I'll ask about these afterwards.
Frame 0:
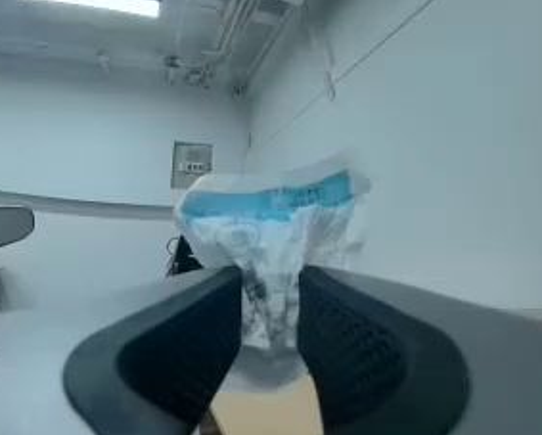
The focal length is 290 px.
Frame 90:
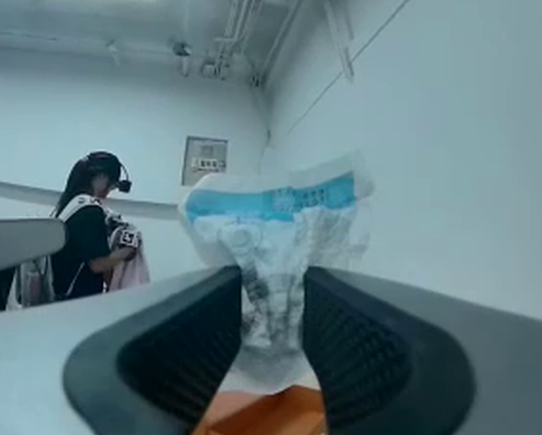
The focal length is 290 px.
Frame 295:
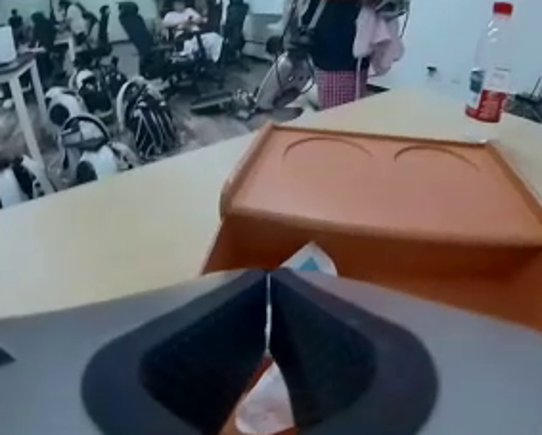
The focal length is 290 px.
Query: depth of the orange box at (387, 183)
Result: 0.24 m
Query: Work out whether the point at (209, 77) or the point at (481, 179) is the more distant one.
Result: the point at (209, 77)
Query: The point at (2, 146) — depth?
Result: 1.91 m
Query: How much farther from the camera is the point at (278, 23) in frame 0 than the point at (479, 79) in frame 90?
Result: 1.54 m
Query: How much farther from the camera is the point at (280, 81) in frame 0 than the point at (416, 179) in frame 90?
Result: 1.59 m
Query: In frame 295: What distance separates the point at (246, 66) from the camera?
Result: 3.90 m
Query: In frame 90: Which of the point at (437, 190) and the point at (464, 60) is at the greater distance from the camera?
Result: the point at (437, 190)
